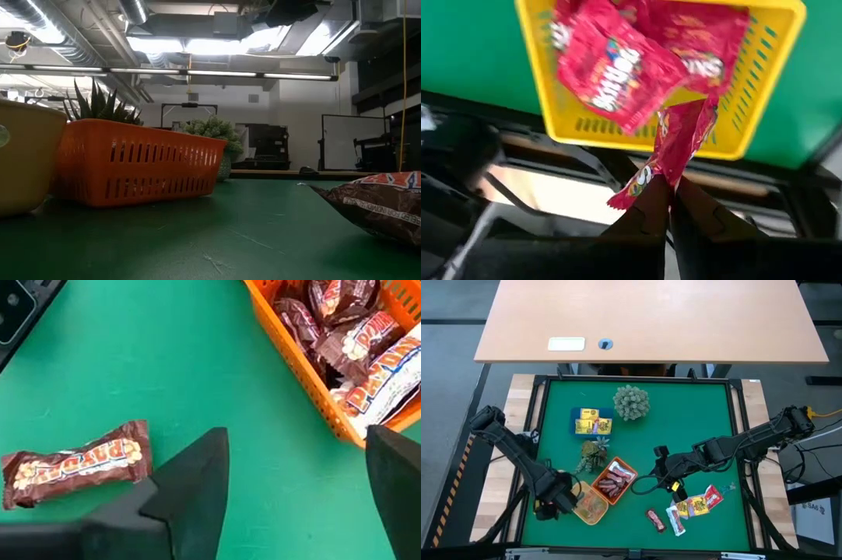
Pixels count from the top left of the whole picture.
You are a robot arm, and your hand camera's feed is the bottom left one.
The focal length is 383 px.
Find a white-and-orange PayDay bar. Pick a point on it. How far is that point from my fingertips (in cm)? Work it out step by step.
Where the fingertips would meet: pixel (296, 449), depth ≈ 10.9 cm
White-and-orange PayDay bar: pixel (400, 367), depth ≈ 25.6 cm
Ahead = object depth - fingertip depth = 25.6 - 10.9 = 14.7 cm
Right of the fingertips ≈ 8.4 cm
Down from the fingertips ≈ -2.9 cm
Distance = √(ahead² + right² + down²) = √(14.7² + 8.4² + (-2.9)²) = 17.2 cm
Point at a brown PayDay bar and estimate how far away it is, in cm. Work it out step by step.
Position in the image: (75, 462)
Edges: (4, 483), (150, 447)
Apparent size = √((150 - 4)² + (483 - 447)²) = 150 px
Actual size ≈ 9.3 cm
Distance from the camera = focal length · actual size / apparent size = 383 · 9.3 / 150 = 23.7 cm
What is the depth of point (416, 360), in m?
0.257
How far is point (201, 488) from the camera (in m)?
0.074
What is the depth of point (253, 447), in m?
0.282
